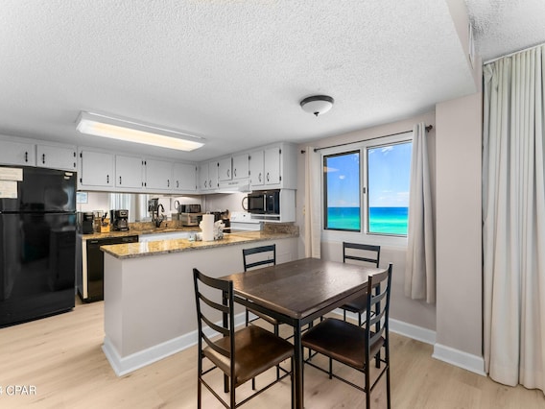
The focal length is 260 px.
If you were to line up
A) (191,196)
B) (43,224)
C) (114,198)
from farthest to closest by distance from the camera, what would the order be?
(191,196)
(114,198)
(43,224)

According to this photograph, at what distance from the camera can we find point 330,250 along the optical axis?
138 inches

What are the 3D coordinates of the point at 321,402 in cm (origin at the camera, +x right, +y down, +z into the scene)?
(35, 138, 184)

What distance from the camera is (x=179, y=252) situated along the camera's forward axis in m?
2.52

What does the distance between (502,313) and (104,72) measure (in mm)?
3373

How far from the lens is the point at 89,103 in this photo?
2289 millimetres

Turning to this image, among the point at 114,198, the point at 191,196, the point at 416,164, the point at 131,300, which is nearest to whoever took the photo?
the point at 131,300

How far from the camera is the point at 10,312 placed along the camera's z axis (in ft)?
9.78

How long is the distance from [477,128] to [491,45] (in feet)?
1.94

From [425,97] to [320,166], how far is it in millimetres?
1603

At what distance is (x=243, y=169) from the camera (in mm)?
4265

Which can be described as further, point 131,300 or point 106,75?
point 131,300

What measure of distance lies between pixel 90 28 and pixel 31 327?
3.32 metres

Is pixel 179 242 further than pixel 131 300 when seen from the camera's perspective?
Yes

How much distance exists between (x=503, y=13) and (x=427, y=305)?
2.45m

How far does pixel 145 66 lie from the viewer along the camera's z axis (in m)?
1.72

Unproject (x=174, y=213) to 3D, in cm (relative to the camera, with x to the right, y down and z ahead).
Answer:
(-204, 19, 550)

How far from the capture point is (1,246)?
116 inches

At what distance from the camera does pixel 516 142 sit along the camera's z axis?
1.99 meters

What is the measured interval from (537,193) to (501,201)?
0.68 ft

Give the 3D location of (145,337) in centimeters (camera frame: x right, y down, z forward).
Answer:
(-111, 116, 232)

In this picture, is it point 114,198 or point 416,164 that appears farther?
point 114,198

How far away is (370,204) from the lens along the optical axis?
3.20 metres
